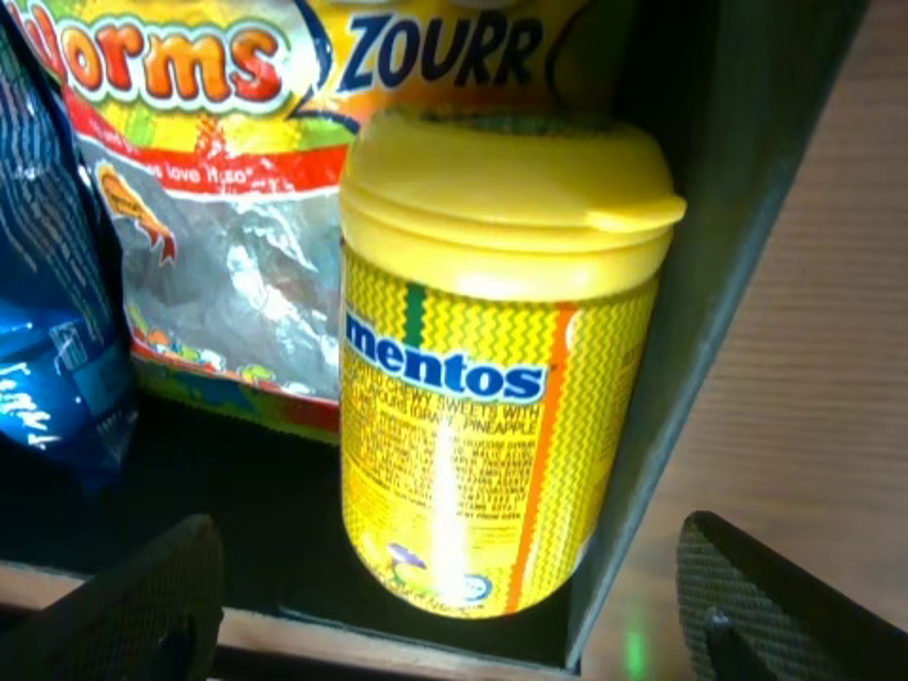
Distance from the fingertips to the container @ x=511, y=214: 5.4cm.
